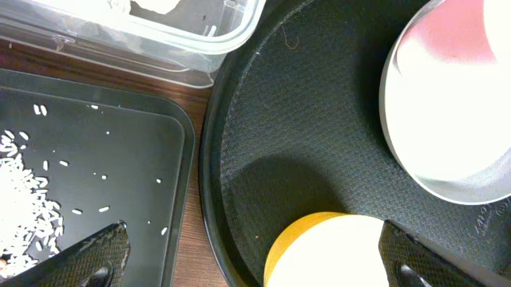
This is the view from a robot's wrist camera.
State whether the shallow black tray at [140, 155] appears left or right of the gripper.
left
Along the gripper's pointing direction, how far is the fingertip plane from the shallow black tray at [140, 155], in cm?
9.8
